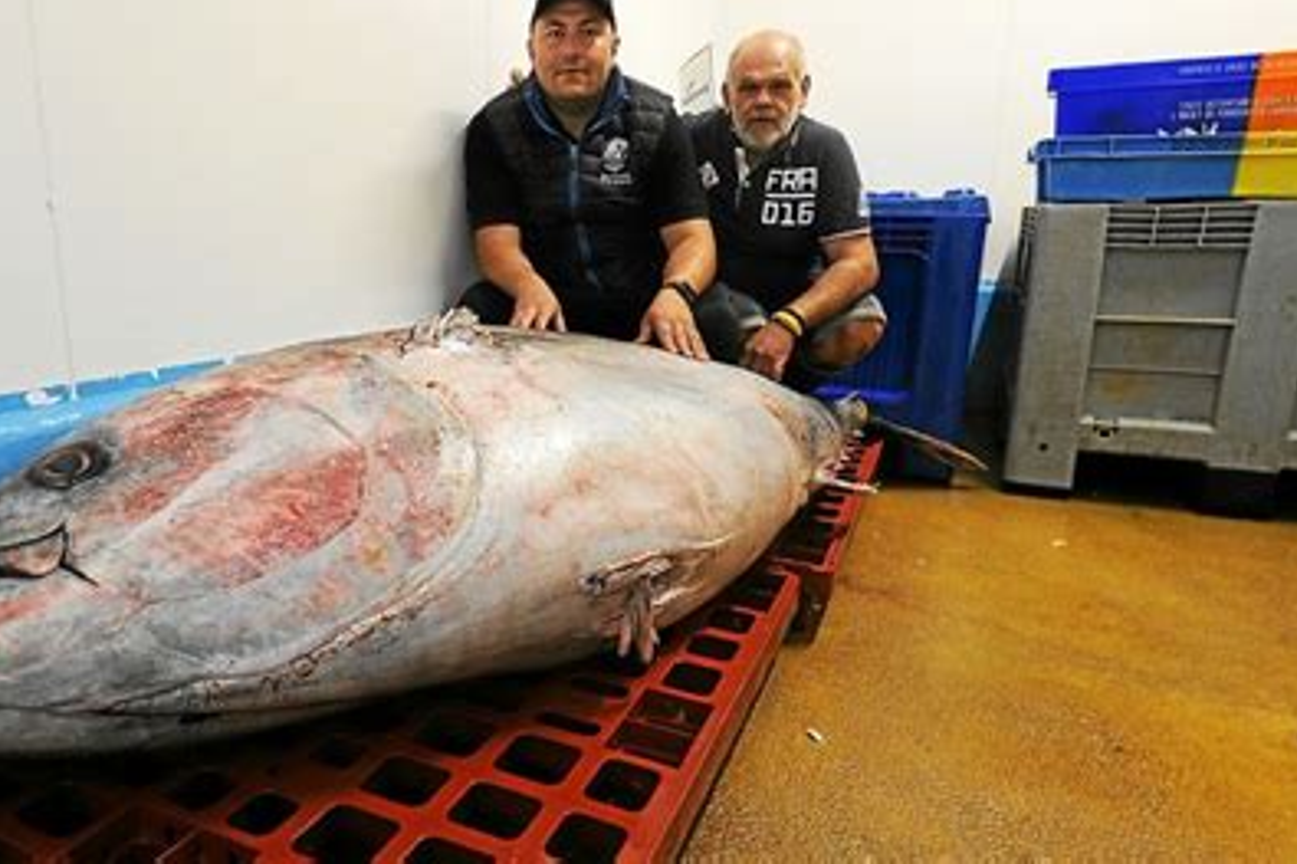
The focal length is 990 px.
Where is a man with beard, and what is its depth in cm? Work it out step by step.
Pixel: (786, 225)
Edges: (753, 34), (809, 389)
Size in the image = √((809 − 753)² + (389 − 34)²) = 359 px
Physical size ≈ 84.2 cm
Depth = focal length × physical size ÷ size in the image = 990 × 84.2 ÷ 359 = 232.2 cm
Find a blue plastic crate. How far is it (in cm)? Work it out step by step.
Pixel: (921, 317)
Edges: (907, 474), (934, 198)
Size in the image = √((934 − 907)² + (474 − 198)²) = 277 px
Physical size ≈ 70.9 cm
Depth = focal length × physical size ÷ size in the image = 990 × 70.9 ÷ 277 = 253.4 cm
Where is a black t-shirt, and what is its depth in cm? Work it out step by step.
Pixel: (586, 185)
Edges: (467, 142), (701, 218)
Size in the image = √((701 − 467)² + (218 − 142)²) = 246 px
Physical size ≈ 49.6 cm
Depth = focal length × physical size ÷ size in the image = 990 × 49.6 ÷ 246 = 199.6 cm
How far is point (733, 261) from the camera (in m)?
2.43
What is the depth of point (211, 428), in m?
0.95
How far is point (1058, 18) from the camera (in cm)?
303.3
